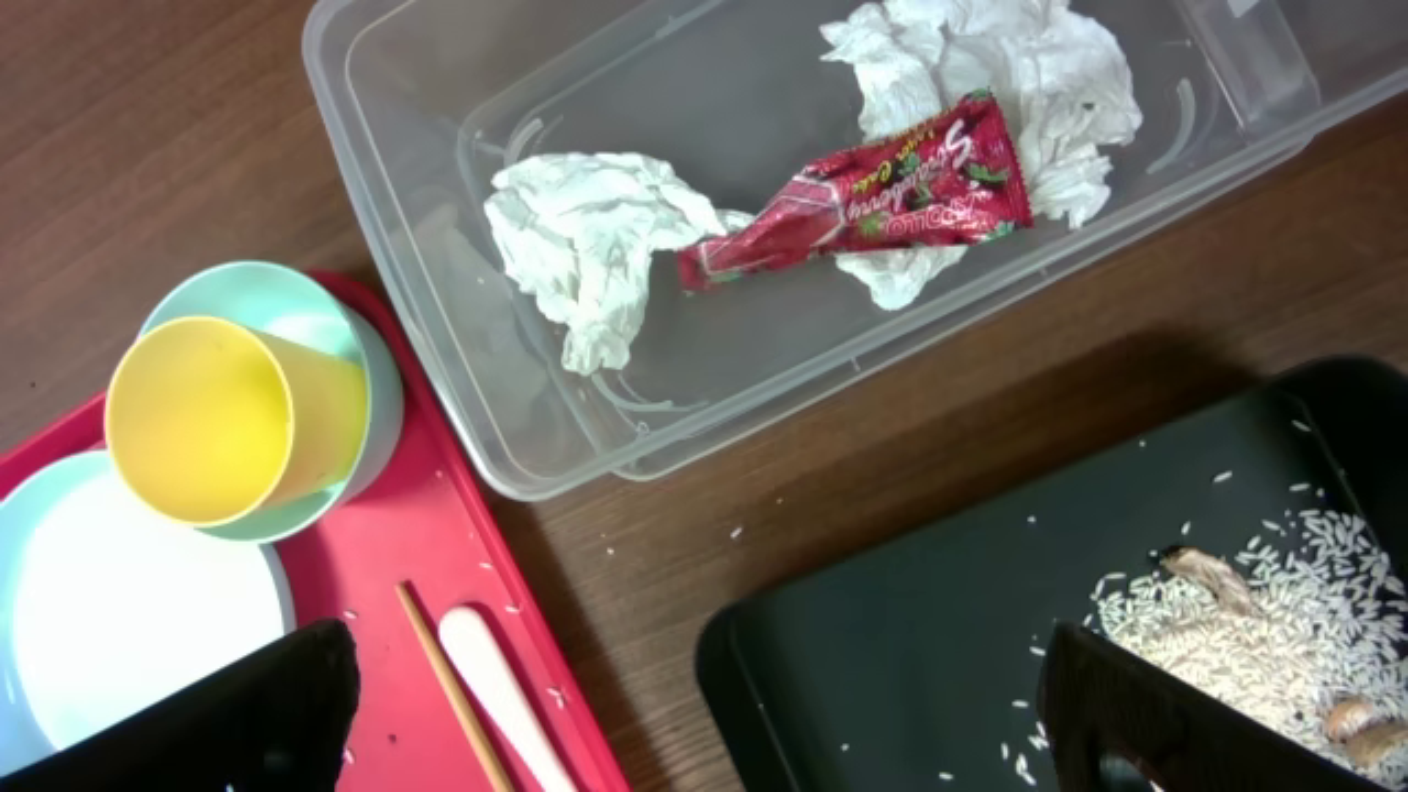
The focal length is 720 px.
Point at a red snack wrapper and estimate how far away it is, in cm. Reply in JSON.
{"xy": [920, 188], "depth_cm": 27.2}
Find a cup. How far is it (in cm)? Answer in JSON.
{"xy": [236, 408], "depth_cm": 28.9}
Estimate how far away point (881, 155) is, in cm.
27.3
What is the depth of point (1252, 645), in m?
0.271
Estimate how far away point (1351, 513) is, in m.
0.272
